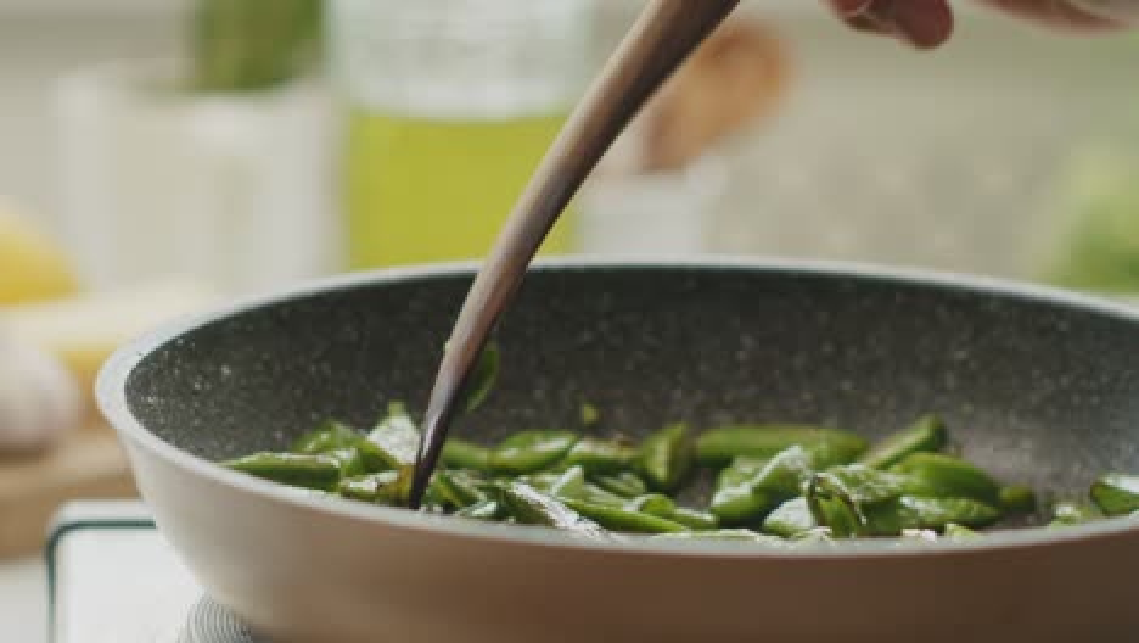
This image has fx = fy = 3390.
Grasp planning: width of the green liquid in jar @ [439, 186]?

That'd be about 8.1 centimeters.

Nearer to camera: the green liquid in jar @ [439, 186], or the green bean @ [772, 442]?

the green bean

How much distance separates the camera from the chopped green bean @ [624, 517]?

It's roughly 83.5 centimeters from the lens.

